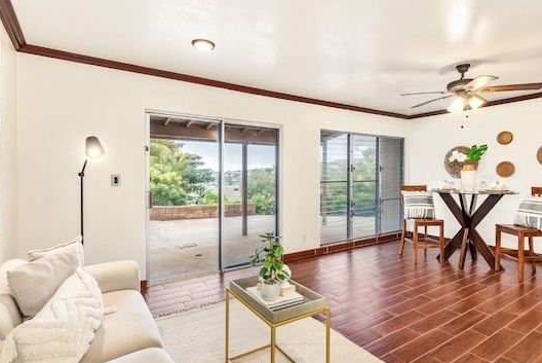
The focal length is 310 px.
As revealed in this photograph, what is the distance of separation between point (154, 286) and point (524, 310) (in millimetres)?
3788

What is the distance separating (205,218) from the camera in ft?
13.9

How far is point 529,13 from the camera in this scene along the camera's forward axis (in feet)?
7.03

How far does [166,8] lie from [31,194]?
7.00 ft

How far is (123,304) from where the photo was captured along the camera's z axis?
2084mm

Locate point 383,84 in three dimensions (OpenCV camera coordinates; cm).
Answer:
(147, -126, 399)

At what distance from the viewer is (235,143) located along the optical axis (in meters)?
4.26

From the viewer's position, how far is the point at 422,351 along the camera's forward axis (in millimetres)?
2246

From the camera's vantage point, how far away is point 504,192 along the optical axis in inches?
151

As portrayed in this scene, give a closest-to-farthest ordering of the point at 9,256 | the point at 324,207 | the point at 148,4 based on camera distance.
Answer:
the point at 148,4 → the point at 9,256 → the point at 324,207

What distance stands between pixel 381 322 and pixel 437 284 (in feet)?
4.12

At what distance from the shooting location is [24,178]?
298 cm

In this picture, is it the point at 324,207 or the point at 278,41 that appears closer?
the point at 278,41

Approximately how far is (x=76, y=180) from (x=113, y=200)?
38cm

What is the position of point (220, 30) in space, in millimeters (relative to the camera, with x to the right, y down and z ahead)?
(-404, -1220, 2547)

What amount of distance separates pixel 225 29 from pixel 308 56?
0.92 m

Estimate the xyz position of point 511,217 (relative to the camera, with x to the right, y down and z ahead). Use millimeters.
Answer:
(3701, 552, 4602)

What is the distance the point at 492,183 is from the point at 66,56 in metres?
5.75

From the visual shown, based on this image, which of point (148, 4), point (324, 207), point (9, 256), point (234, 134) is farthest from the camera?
point (324, 207)

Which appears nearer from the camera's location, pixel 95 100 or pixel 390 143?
pixel 95 100

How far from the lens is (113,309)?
2.01m

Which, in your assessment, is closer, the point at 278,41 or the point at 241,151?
the point at 278,41

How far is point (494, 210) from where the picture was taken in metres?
4.79
